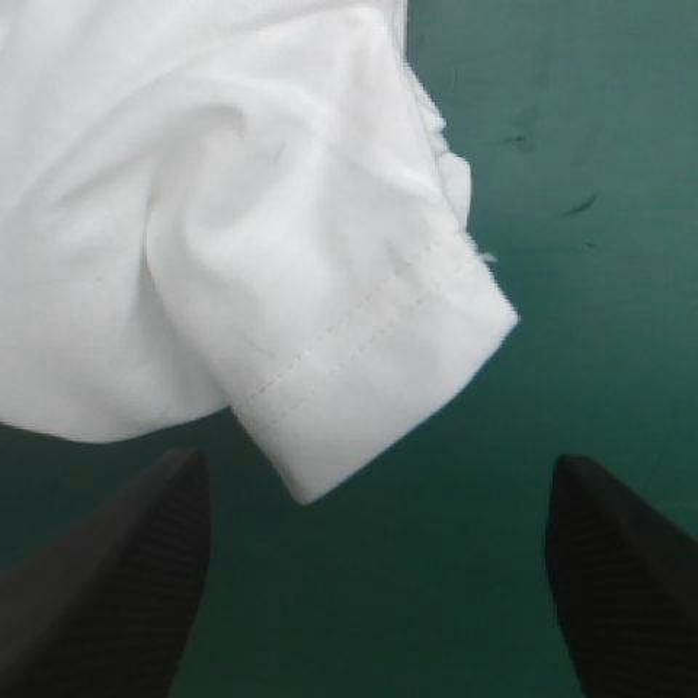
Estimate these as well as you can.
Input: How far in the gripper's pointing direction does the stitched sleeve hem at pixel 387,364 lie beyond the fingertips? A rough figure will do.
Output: 2 centimetres.
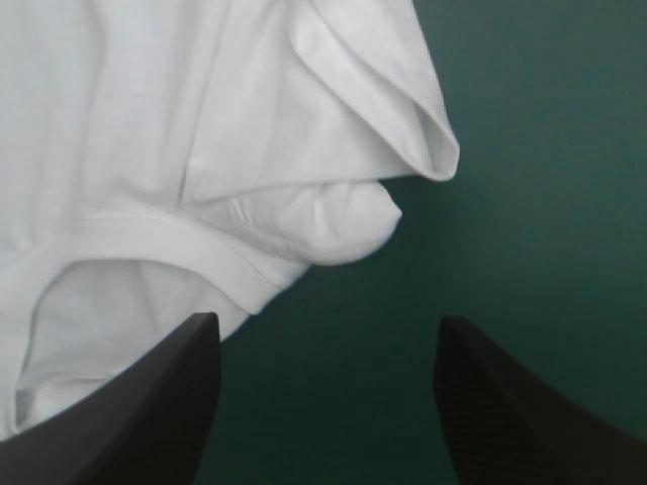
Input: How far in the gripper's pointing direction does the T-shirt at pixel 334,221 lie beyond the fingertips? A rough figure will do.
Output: 12 centimetres.
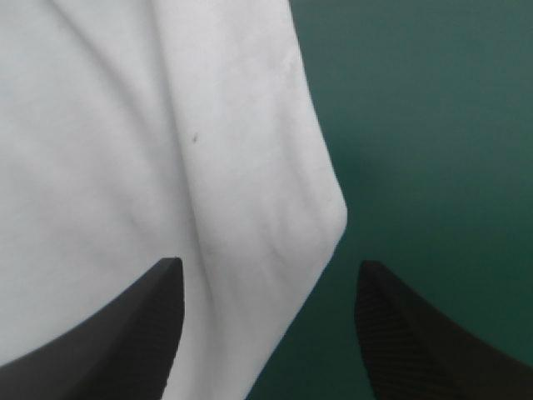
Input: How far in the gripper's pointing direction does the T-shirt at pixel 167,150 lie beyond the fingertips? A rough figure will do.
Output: 5 centimetres.
